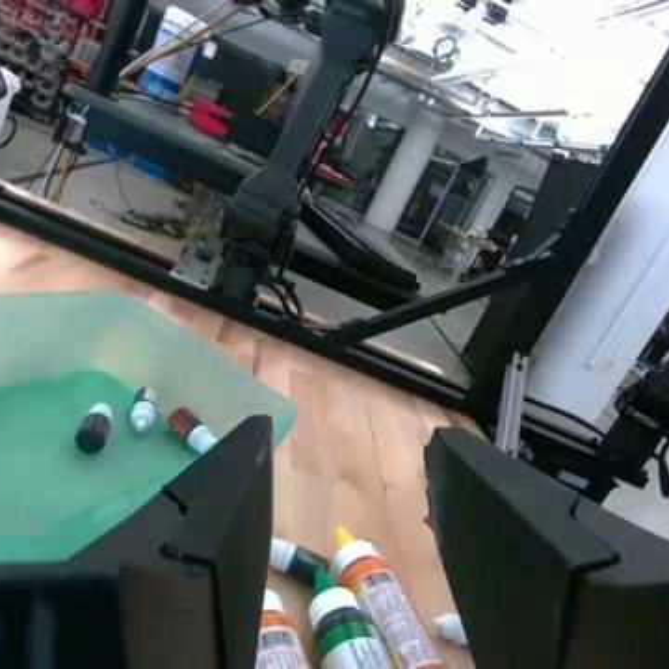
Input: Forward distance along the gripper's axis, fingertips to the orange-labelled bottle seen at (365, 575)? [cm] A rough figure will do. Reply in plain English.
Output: Moving straight along its axis, the tool tip reaches the level of the orange-labelled bottle seen at (365, 575) after 17 cm.
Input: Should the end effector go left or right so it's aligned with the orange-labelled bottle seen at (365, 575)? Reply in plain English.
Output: To bring the tool in line with the orange-labelled bottle seen at (365, 575), nudge it right.
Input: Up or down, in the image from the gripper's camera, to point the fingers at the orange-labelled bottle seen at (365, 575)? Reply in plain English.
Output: Aiming the end effector at the orange-labelled bottle seen at (365, 575) requires, in the camera image, a move down.
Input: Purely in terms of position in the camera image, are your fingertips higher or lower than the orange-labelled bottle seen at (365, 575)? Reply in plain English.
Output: In the camera image, the fingertips appear higher than the orange-labelled bottle seen at (365, 575).
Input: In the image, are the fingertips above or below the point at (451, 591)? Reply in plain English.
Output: In the image, the fingertips are above the point at (451, 591).
